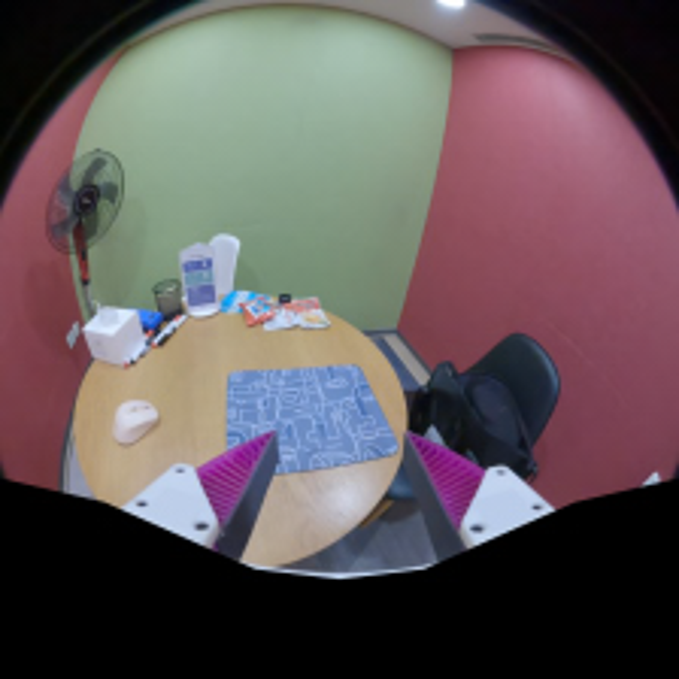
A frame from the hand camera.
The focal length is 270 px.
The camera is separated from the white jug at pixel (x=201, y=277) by 65.0 centimetres.
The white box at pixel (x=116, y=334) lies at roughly 44.0 centimetres from the camera.
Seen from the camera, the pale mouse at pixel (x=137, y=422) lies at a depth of 34.6 centimetres.
